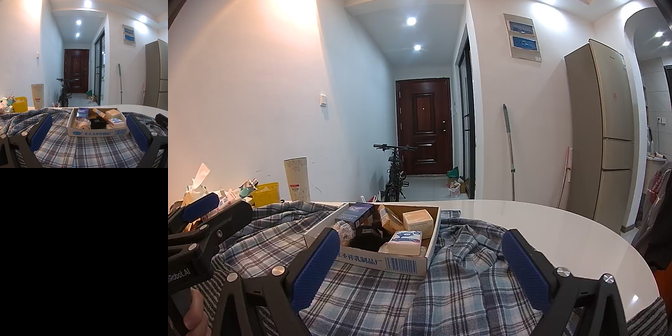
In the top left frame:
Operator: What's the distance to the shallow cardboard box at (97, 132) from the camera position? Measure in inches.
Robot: 10.8 inches.
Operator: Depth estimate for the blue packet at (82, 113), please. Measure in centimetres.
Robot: 38.6 centimetres.
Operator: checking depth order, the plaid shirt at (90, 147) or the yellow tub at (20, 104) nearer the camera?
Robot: The plaid shirt.
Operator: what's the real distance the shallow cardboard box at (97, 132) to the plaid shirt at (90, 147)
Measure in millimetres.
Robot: 62 millimetres.
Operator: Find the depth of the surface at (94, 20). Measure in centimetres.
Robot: 189.6 centimetres.
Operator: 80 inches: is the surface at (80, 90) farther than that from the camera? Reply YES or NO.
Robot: YES.
